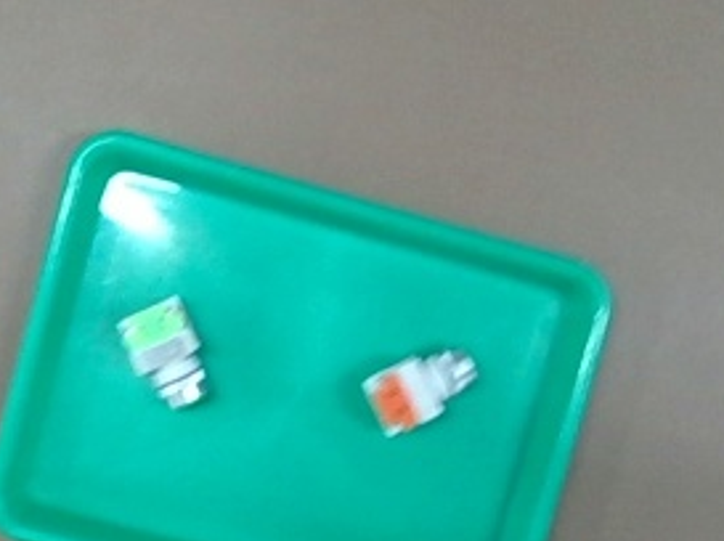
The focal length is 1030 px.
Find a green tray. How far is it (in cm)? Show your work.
Position in the image: (269, 494)
Opposite edges: (29, 325), (567, 470)
Apparent span = √((567 - 29)² + (470 - 325)²) = 557 px
Real span ≈ 34.0 cm
Distance = focal length · real span / apparent span = 1030 · 34.0 / 557 = 62.9 cm
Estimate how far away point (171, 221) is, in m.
0.63
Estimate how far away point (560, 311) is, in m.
0.65
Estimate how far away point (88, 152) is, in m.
0.60
